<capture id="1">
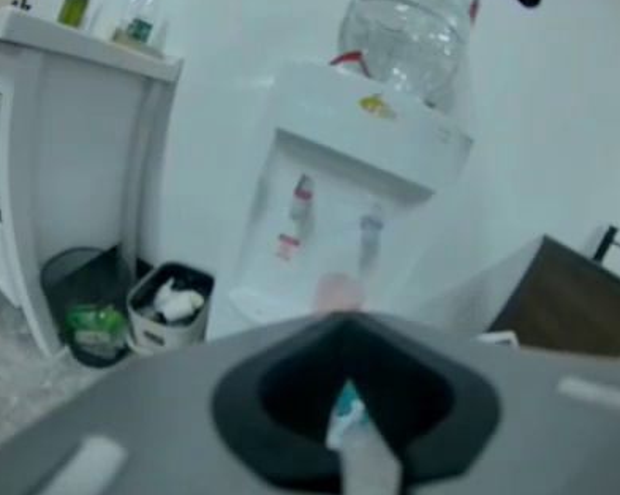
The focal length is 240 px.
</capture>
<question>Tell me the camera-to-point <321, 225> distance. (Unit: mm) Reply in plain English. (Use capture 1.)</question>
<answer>374mm, roughly.</answer>
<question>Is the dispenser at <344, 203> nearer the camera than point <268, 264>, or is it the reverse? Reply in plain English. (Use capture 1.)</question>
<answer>Closer: the dispenser at <344, 203></answer>
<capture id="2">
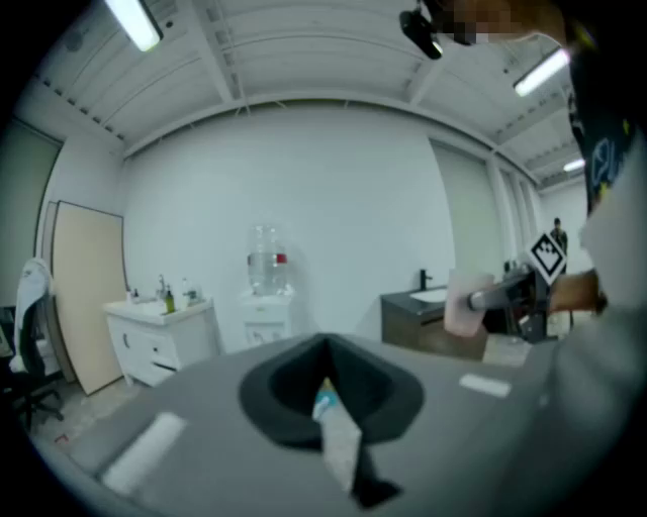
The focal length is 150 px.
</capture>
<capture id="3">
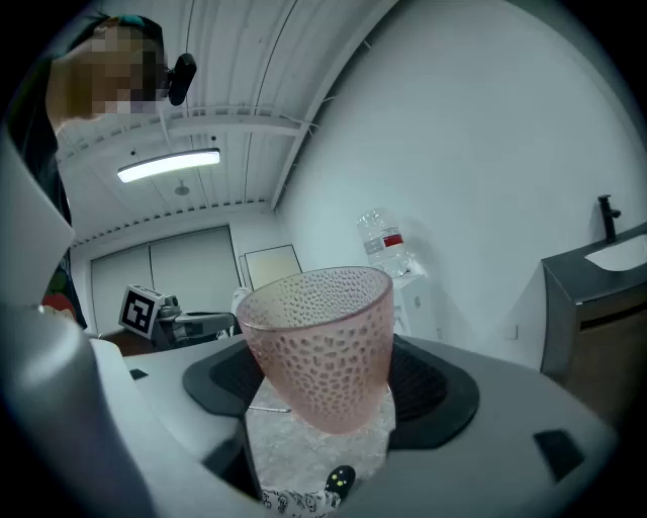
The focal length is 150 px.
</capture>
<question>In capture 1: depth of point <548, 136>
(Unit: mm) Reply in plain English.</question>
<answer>502mm, roughly.</answer>
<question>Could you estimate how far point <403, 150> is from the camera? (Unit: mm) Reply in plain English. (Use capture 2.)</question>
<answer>The depth is 1223mm.</answer>
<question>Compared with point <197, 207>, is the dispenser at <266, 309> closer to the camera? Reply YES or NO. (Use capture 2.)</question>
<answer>YES</answer>
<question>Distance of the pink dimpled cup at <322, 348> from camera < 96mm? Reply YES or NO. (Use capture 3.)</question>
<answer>YES</answer>
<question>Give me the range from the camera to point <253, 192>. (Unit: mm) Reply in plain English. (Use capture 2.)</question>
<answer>The depth is 1126mm.</answer>
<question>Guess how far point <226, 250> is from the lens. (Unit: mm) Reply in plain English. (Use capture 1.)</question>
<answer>Depth: 402mm.</answer>
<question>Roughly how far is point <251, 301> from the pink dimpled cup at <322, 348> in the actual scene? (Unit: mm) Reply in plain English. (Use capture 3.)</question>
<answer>Just about 58mm.</answer>
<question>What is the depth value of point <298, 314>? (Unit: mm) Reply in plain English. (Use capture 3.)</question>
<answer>That's 102mm.</answer>
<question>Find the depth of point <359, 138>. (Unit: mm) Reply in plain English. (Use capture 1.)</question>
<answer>It's about 287mm away.</answer>
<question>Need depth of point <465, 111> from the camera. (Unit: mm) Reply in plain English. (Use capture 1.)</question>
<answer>Looks like 516mm.</answer>
